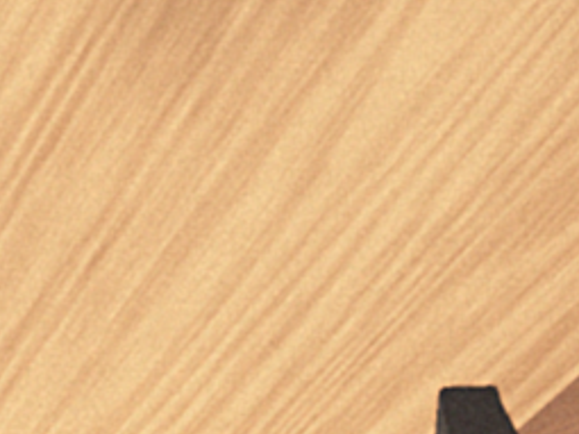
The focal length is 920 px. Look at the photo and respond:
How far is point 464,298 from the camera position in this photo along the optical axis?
175 mm

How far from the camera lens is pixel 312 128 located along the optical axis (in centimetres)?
15.1

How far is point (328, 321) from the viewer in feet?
0.579

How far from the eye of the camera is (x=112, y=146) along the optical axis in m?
0.152
